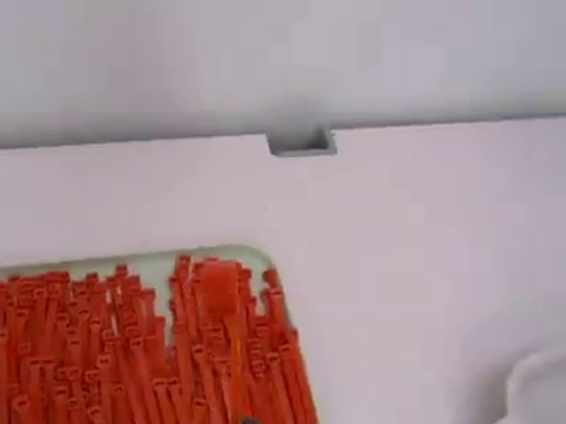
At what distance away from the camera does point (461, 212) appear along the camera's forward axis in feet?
1.724

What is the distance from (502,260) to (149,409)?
0.330 m

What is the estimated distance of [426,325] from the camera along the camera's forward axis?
1.454 feet

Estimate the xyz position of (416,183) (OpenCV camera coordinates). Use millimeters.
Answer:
(124, -26, 536)

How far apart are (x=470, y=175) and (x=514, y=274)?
0.112 meters

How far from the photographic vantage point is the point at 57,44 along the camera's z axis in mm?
424

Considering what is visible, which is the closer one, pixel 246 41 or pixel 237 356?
pixel 237 356

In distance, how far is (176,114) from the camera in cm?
51.0

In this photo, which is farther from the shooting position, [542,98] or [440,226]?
[542,98]

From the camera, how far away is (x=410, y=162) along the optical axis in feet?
1.814

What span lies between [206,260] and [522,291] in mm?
270

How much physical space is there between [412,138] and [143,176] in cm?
27.0

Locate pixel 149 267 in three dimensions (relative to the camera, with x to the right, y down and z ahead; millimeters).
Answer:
(-103, 43, 418)

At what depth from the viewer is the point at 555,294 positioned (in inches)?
19.24

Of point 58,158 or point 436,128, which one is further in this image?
point 436,128

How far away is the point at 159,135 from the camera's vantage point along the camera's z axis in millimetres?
524

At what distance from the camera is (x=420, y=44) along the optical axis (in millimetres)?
527
